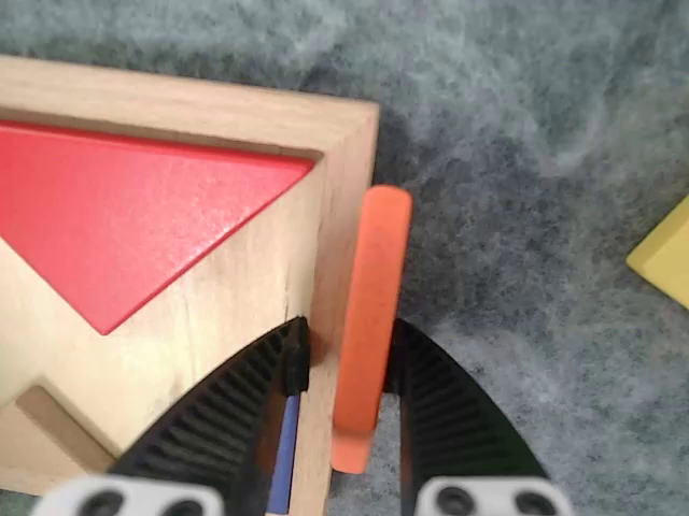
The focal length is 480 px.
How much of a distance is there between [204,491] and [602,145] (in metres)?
0.107

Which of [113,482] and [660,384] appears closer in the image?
[113,482]

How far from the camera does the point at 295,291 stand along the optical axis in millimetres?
124

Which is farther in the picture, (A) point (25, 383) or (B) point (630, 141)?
(A) point (25, 383)

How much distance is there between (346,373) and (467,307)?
0.149 ft

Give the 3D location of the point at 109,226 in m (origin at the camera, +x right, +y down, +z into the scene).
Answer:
(-0.057, -0.007, 0.112)

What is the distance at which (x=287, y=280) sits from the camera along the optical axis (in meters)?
0.124

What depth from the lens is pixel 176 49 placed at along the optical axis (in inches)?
4.25

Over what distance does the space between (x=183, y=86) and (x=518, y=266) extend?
88 mm

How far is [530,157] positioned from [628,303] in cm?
4.8

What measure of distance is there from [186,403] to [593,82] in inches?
4.25

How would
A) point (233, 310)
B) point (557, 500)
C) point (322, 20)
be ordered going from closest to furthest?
point (557, 500)
point (322, 20)
point (233, 310)

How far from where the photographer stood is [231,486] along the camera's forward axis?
0.077 metres

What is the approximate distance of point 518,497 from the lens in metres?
0.073

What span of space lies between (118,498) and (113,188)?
0.217ft

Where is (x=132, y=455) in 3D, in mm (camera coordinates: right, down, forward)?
(-37, 33, 81)

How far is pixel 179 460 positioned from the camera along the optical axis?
0.081 meters

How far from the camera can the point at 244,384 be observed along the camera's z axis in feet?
0.322

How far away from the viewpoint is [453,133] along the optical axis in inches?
4.38

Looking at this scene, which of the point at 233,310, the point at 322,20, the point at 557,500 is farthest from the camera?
the point at 233,310

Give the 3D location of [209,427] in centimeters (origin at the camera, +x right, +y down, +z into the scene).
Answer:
(-2.6, 3.1, 8.8)

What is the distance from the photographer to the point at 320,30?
0.105 meters

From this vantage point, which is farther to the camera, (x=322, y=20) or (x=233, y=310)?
(x=233, y=310)
